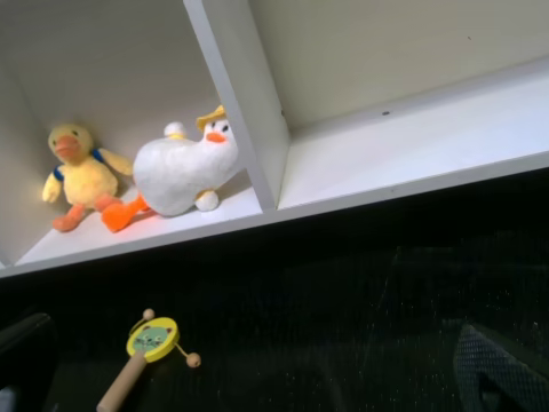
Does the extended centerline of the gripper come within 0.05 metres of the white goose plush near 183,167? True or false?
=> False.
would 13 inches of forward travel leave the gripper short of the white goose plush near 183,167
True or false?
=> False.
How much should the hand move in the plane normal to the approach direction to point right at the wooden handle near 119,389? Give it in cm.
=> The alignment correction needed for the wooden handle near 119,389 in the gripper's frame is 9.8 centimetres to the left and 20.2 centimetres down.
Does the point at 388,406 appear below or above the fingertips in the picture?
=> The point at 388,406 appears below the fingertips in the picture.
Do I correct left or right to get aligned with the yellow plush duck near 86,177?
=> Confirmed: left.
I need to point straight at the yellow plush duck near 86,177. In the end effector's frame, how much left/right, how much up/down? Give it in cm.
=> It's 19.1 centimetres to the left and 11.0 centimetres down in the gripper's frame.
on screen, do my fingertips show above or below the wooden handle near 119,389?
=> The fingertips appear above the wooden handle near 119,389 in the image.
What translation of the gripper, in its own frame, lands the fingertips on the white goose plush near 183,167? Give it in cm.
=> The hand-frame displacement from the fingertips to the white goose plush near 183,167 is 5.3 centimetres to the left, 5.5 centimetres down and 24.7 centimetres forward.
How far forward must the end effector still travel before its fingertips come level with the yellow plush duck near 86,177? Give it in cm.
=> 34.7 centimetres more.
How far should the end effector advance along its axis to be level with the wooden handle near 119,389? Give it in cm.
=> Roughly 12.5 centimetres.
